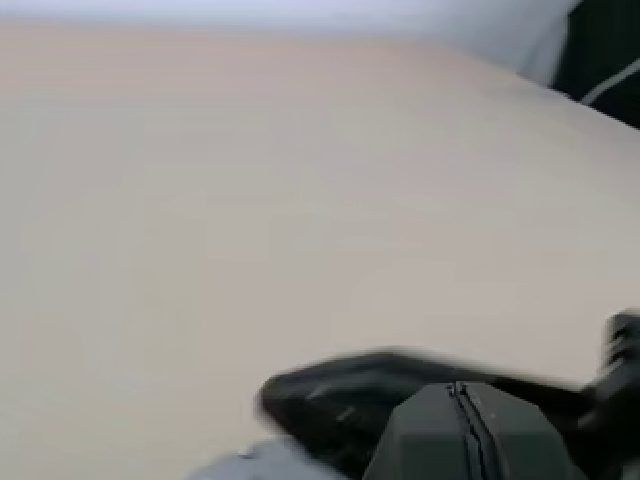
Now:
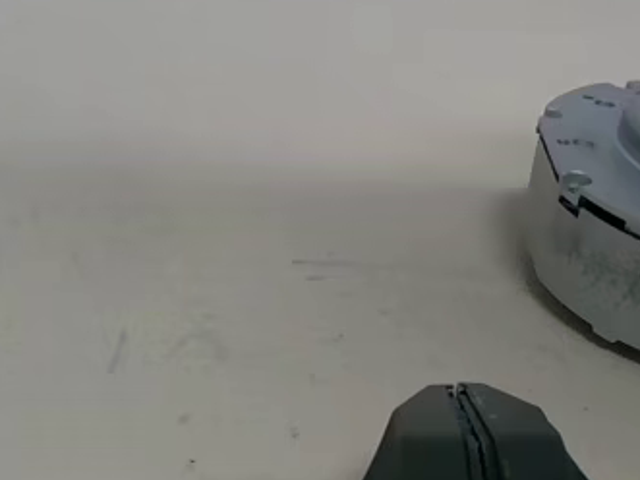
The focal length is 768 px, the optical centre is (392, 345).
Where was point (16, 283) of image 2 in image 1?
out of view
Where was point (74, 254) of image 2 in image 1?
out of view
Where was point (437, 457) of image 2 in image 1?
on the gripper
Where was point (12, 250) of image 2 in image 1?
out of view
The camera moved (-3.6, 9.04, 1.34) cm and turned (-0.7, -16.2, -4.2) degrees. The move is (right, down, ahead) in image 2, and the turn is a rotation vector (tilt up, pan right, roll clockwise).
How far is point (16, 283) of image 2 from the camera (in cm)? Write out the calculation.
Same point in image 1: out of view, so can't triangulate
Depth ≈ 15.7 cm
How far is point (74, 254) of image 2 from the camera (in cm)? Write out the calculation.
Same point in image 1: out of view, so can't triangulate
Depth ≈ 16.8 cm
